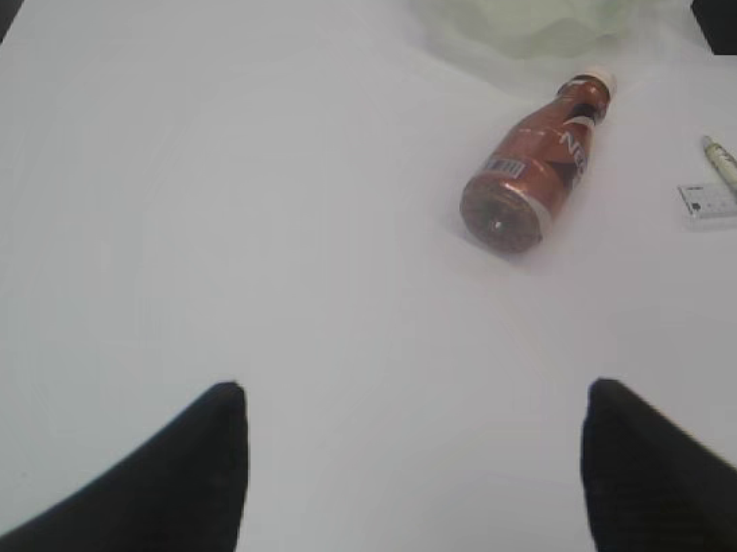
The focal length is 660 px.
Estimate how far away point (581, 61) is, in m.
0.552
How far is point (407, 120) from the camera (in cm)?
49.7
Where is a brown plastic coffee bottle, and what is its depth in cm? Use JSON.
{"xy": [519, 191], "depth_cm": 38.3}
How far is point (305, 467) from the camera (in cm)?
33.7
